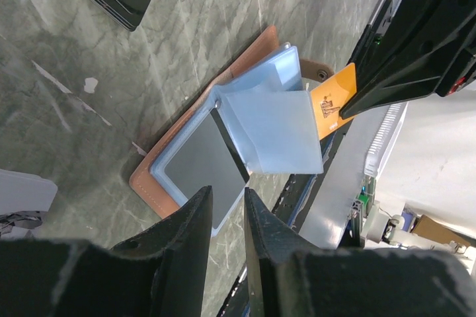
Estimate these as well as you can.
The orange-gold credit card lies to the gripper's right.
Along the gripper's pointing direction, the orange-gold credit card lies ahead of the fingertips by 4.0 inches.
